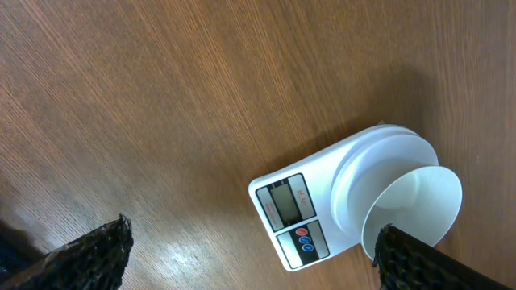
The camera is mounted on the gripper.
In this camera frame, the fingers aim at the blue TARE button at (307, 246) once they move down.
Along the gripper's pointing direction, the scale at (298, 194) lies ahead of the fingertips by 0.173 m.
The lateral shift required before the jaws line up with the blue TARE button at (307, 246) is 0.063 m to the right.
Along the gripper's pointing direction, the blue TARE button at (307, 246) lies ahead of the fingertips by 0.173 m.
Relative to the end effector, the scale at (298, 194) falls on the right.
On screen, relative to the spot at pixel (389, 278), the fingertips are higher.
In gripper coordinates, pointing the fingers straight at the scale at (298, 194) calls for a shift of 0.046 m to the right and 0.109 m down.
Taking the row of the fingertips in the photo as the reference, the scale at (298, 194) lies above it.
